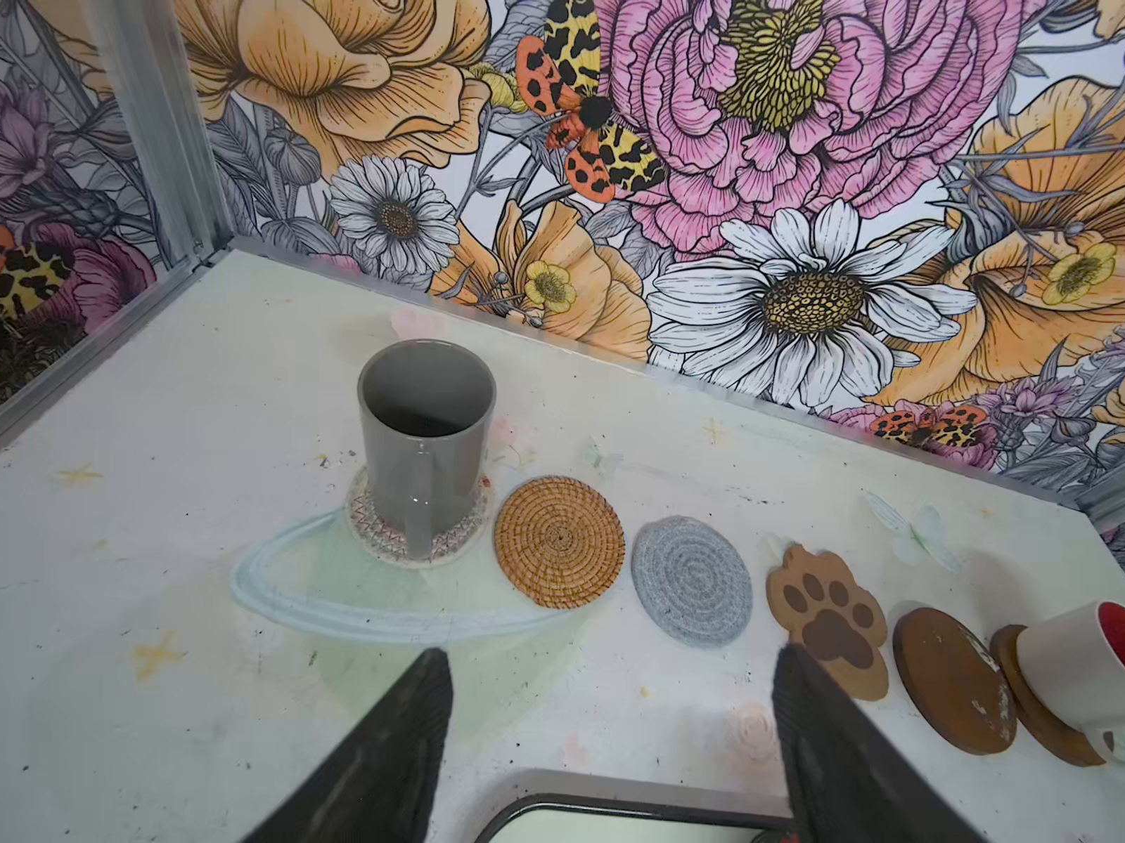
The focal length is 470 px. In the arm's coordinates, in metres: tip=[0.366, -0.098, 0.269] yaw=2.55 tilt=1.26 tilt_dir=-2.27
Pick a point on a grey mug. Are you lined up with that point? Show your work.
Grey mug: at (424, 388)
Where the gripper would land, going straight down: (469, 828)
Gap right in the picture: about -0.083 m
Gap up in the picture: about 0.214 m
Picture right, in the arm's axes = (cos(yaw), sin(yaw)) = (cos(2.55), sin(2.55)) = (-0.830, 0.558)
Picture up, in the arm's axes = (-sin(yaw), cos(yaw)) = (-0.558, -0.830)
Move = gap right * picture right + gap up * picture up = -0.083 * (-0.830, 0.558) + 0.214 * (-0.558, -0.830) = (-0.051, -0.224) m
New position = tip + move = (0.366, -0.098) + (-0.051, -0.224) = (0.315, -0.322) m
Distance to move = sqrt((-0.051)^2 + (-0.224)^2) = 0.230 m
Lined up (within 0.02 m)? 0.230 >= 0.02, so no
